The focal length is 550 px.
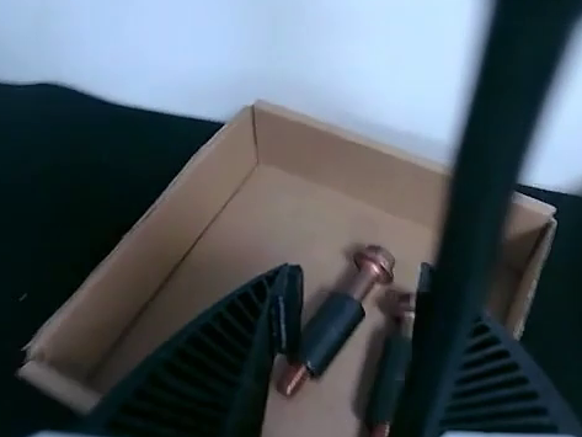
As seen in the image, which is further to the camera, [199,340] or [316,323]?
[316,323]

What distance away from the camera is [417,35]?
234 mm

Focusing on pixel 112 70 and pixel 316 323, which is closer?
pixel 316 323

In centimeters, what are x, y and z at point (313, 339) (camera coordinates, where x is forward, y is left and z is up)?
(23.2, -0.9, -5.0)

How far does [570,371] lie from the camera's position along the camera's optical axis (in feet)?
0.745

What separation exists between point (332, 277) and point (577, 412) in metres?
0.115

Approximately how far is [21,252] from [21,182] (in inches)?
1.93

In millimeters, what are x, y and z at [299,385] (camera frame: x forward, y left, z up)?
(226, -4, -67)

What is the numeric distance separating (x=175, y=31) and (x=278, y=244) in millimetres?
120

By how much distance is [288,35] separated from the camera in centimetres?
26.1

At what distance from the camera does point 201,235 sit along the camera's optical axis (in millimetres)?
276

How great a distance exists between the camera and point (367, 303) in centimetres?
25.0

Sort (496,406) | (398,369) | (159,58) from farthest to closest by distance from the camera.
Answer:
(159,58) > (398,369) > (496,406)

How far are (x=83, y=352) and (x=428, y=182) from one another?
16.1 cm

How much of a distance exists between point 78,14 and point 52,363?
7.13 inches

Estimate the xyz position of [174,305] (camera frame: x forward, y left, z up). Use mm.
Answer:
(257, 52, -39)

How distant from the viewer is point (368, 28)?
241 mm

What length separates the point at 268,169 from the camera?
300 mm

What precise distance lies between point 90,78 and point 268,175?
0.420ft

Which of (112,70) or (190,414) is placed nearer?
(190,414)

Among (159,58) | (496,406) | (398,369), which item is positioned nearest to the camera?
(496,406)

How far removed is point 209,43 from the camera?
0.284m

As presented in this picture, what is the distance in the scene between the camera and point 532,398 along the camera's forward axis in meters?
0.089
